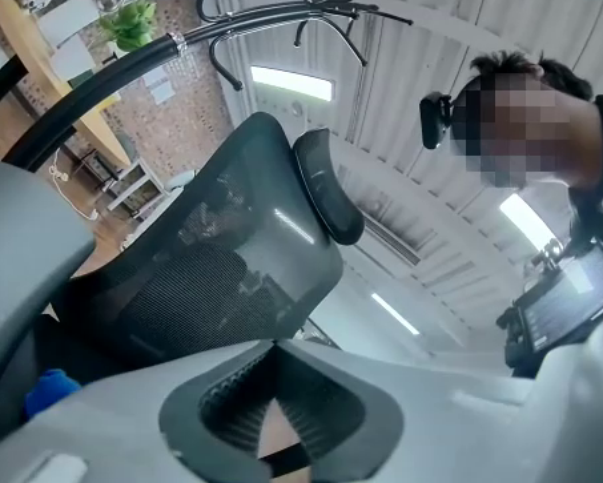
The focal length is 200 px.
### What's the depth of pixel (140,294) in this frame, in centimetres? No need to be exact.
23 cm

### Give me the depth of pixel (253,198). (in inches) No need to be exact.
14 in

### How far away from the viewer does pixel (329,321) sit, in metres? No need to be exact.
4.06 m

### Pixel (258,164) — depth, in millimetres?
365 mm

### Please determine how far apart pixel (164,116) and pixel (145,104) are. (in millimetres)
298 mm

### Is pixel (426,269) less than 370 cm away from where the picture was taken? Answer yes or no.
yes

